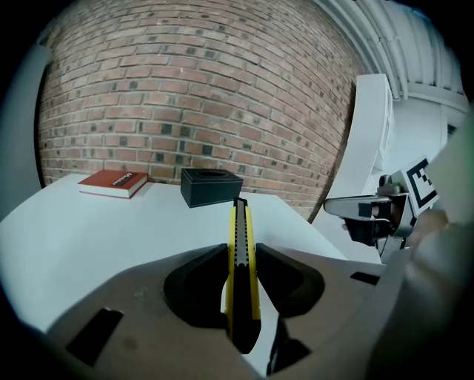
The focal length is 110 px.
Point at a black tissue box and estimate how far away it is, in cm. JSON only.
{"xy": [211, 185], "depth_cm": 34.2}
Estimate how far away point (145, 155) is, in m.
0.369
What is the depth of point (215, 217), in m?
0.325
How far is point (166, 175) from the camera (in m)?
0.432
